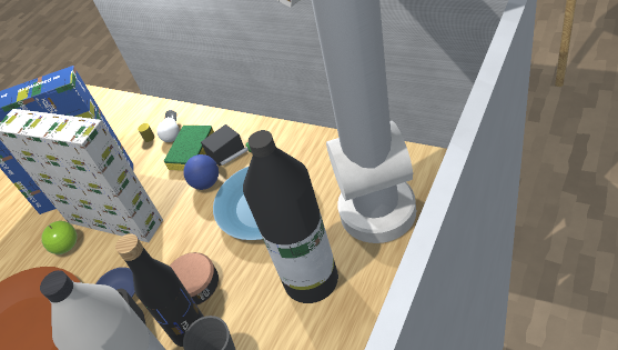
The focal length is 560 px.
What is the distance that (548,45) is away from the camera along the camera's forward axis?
2212mm

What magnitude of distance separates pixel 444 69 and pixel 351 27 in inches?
21.31

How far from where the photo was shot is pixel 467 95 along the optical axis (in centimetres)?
112.3

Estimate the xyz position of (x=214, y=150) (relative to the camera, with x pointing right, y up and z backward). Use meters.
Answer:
(-0.182, 0.047, -1.072)

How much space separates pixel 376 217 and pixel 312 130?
11.15 inches

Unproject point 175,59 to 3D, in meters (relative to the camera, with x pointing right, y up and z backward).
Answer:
(-0.347, 0.302, -1.435)

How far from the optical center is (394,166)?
813 millimetres

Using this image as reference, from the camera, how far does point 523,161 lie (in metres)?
1.86

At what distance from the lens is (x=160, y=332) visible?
87.6 cm

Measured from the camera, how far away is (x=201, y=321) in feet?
2.56

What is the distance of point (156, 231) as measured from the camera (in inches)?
40.04

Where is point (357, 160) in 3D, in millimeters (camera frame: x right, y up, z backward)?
(68, 21, -800)

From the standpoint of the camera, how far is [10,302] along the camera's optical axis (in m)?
0.96

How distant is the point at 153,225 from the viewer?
3.306 ft
